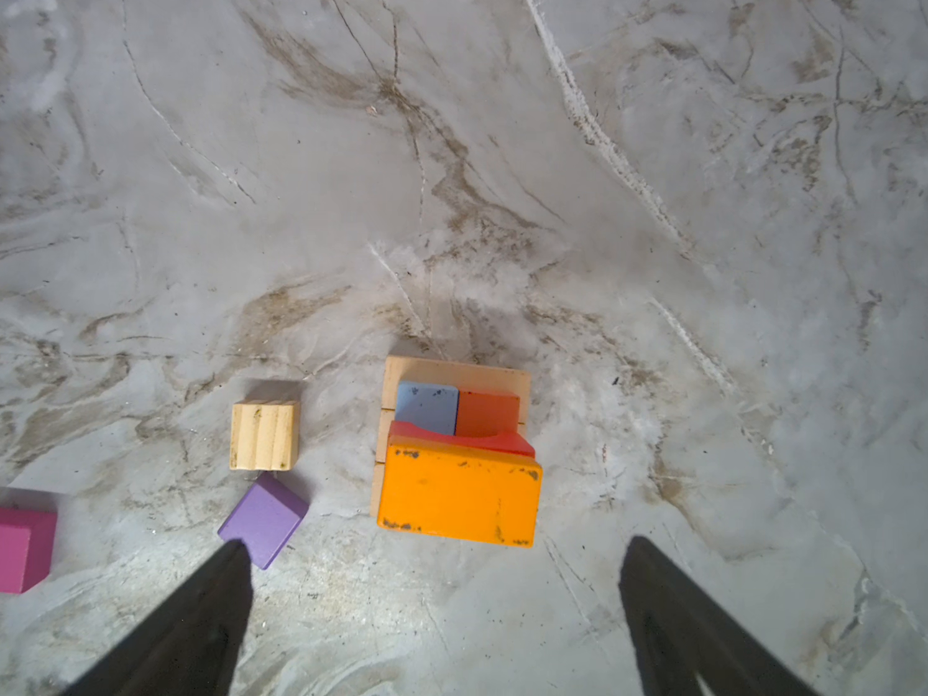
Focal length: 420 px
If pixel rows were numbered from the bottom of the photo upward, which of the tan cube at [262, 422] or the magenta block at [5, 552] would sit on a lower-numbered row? the magenta block
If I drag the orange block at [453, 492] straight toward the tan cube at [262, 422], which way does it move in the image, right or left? left
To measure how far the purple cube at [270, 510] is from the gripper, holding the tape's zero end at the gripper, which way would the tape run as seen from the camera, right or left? left
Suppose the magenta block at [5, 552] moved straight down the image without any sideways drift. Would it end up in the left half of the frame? yes
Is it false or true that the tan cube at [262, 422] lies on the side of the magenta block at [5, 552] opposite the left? true
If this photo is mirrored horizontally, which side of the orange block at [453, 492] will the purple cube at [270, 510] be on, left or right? right
